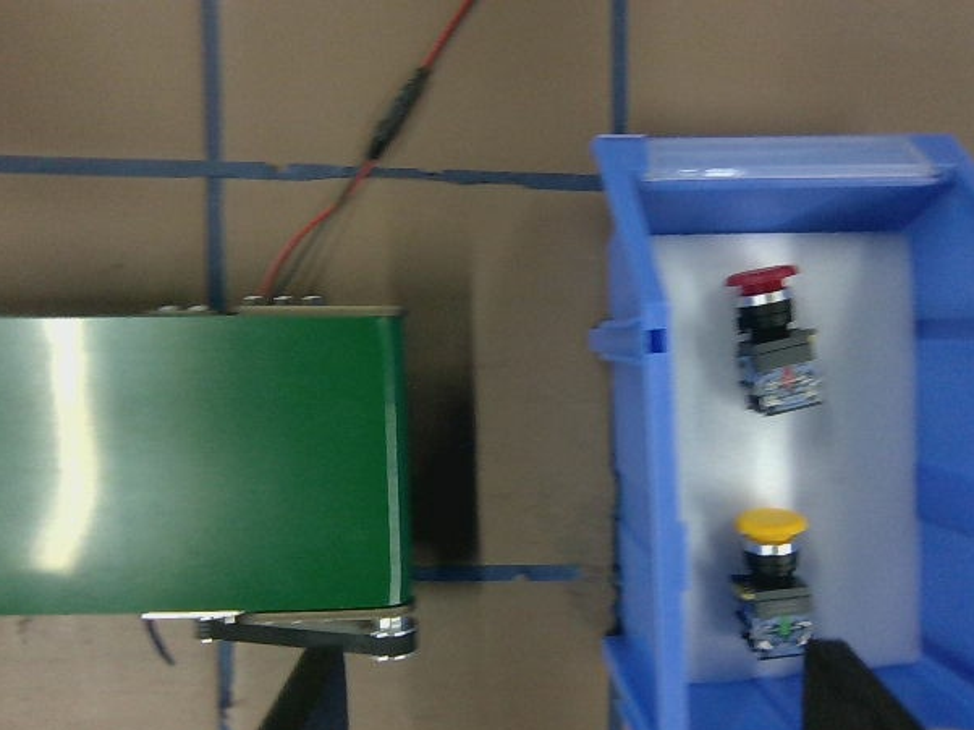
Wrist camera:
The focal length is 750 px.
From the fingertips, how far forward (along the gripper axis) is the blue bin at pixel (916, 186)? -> Something like 26.1 cm.
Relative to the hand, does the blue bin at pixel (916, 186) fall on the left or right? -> Going by the photo, right.
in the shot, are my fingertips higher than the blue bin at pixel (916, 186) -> No.
